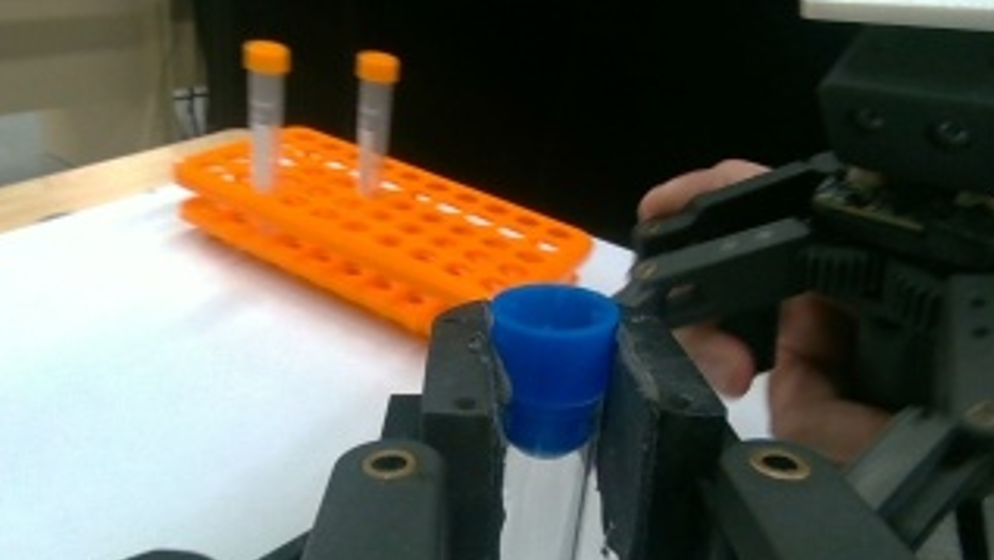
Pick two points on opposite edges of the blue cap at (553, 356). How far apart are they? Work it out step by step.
Physical span ≈ 2.9 cm
Opposite edges: (553, 286), (553, 455)
Span in the image = 455 - 286 = 169 px
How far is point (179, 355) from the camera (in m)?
0.34
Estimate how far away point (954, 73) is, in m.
0.15
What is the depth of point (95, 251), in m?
0.41
